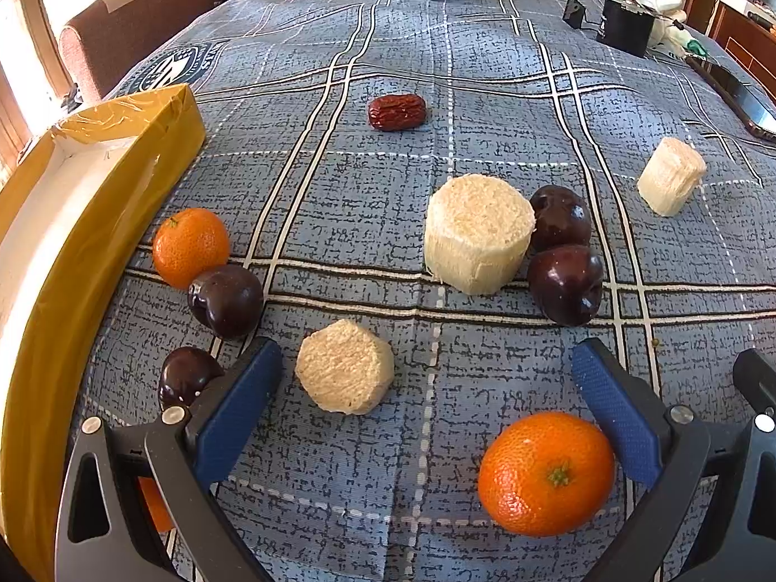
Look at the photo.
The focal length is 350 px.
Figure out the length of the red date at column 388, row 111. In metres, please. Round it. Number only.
0.03
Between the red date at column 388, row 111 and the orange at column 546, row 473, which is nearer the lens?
orange
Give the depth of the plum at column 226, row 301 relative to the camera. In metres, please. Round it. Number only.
0.10
